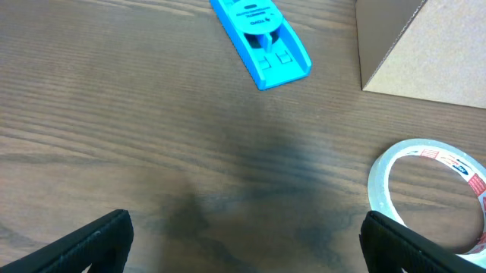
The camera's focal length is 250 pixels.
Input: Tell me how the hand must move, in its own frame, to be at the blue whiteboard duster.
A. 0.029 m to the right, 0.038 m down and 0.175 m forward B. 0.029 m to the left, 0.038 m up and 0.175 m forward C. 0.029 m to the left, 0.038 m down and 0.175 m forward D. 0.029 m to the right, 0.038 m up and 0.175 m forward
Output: D. 0.029 m to the right, 0.038 m up and 0.175 m forward
